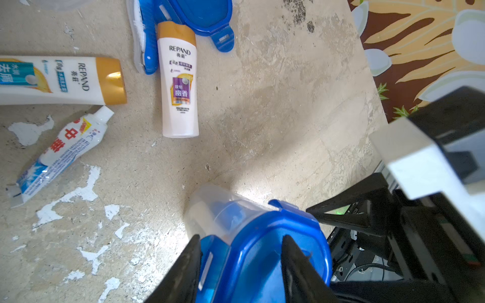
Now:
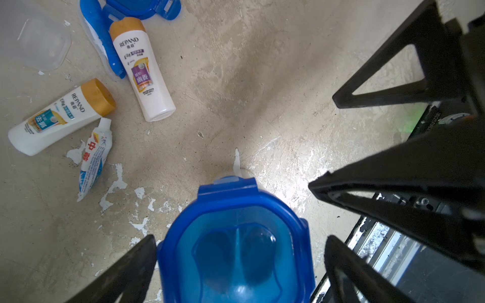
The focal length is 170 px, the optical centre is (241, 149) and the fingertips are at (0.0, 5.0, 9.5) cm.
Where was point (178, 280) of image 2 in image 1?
out of view
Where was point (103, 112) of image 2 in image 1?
[110, 102]
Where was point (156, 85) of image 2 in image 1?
[192, 106]
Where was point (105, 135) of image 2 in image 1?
[99, 129]
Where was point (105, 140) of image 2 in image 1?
[95, 134]
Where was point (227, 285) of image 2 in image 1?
out of view
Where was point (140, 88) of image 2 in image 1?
[175, 102]
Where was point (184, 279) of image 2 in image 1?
out of view
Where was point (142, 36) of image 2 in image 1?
[194, 53]
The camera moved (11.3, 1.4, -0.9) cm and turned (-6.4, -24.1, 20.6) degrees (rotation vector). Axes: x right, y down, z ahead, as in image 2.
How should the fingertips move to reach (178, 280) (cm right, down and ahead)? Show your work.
In image 1: out of view, so can't triangulate
Depth by eye: about 9.5 cm
Right of the camera: about -3.5 cm
Down from the camera: about 6.8 cm
Offset = (right, down, depth) - fingertips = (-3.5, 6.8, 9.5) - (0.0, 5.0, 9.5) = (-3.5, 1.8, 0.0) cm
Between the fingers? maybe
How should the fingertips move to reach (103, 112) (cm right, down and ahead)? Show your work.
In image 1: (110, 102)
Lens distortion: small
Without the rotation = (110, 102) rotated by (6.4, 24.1, -20.6) degrees = (188, 122)
Parallax in x = 188 - 103 = 85 px
Pixels from centre = 188 - 241 = -53 px
Depth = (focal length * move right - pixels from centre * move ahead) / parallax = (170 * 11.3 - (-53) * (-0.9)) / 85 = (1921 - 47.7) / 85 = 1873.3 / 85 = 22.0 cm
Right of the camera: about -17.8 cm
Down from the camera: about -4.5 cm
Offset = (right, down, depth) - fingertips = (-17.8, -4.5, 22.0) - (0.0, 5.0, 9.5) = (-17.8, -9.5, 12.5) cm
Between the fingers? no
